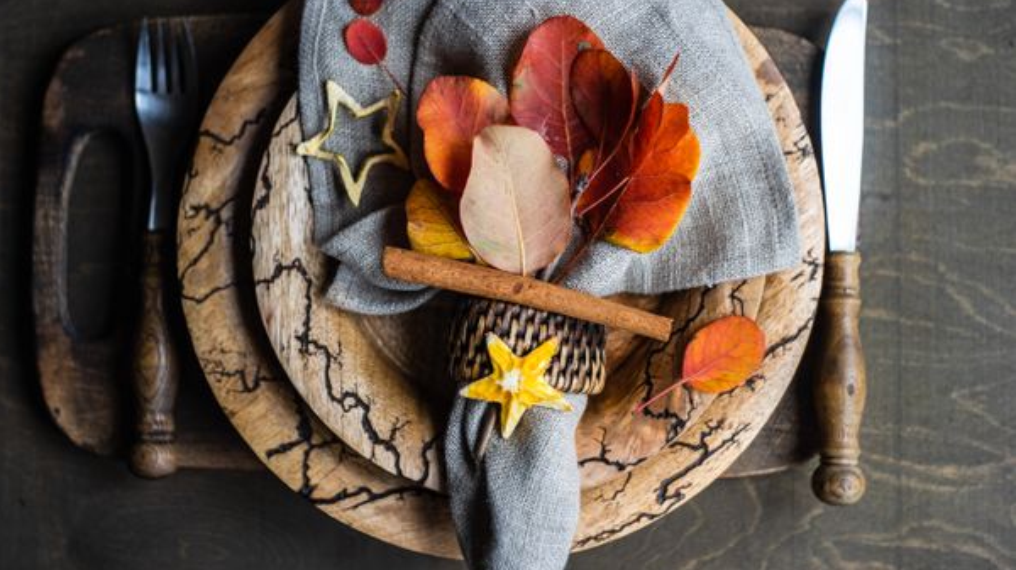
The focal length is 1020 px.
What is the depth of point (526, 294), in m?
0.570
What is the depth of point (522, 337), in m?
0.571
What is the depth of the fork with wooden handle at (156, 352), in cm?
69.4
